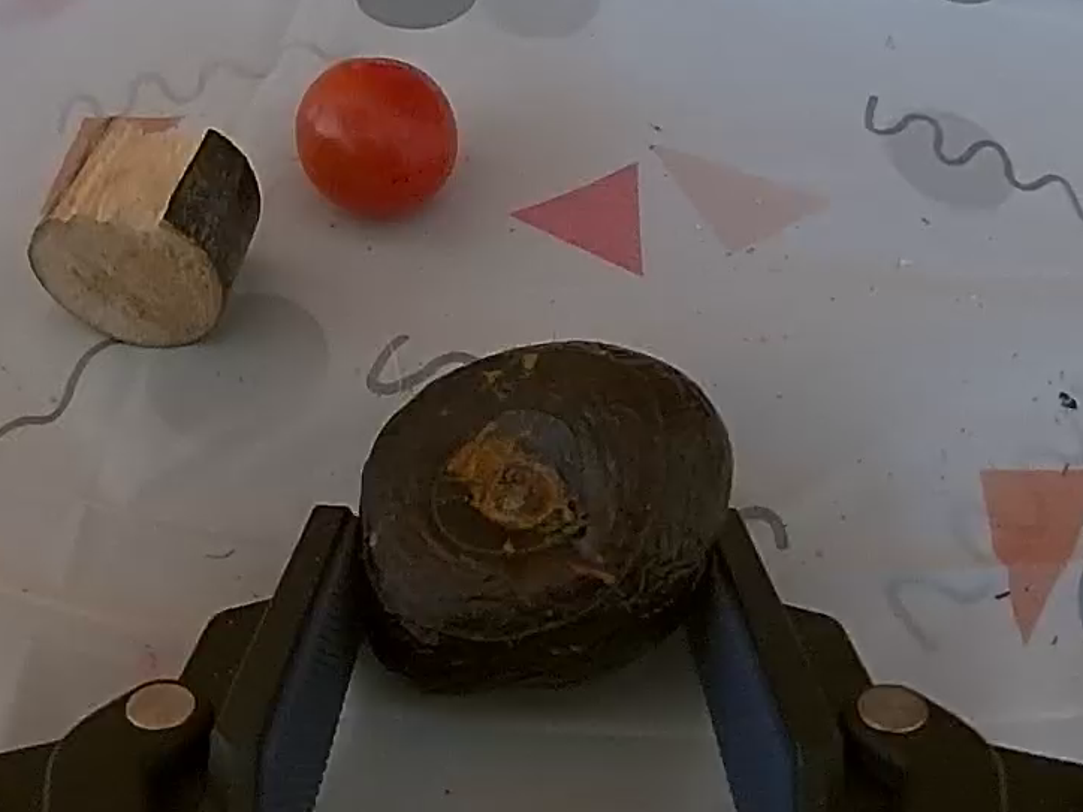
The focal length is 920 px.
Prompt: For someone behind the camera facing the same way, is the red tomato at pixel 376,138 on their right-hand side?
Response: no

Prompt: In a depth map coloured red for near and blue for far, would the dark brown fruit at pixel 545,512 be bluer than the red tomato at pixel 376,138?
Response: no

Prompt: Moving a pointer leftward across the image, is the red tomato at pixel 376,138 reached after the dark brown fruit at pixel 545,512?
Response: yes

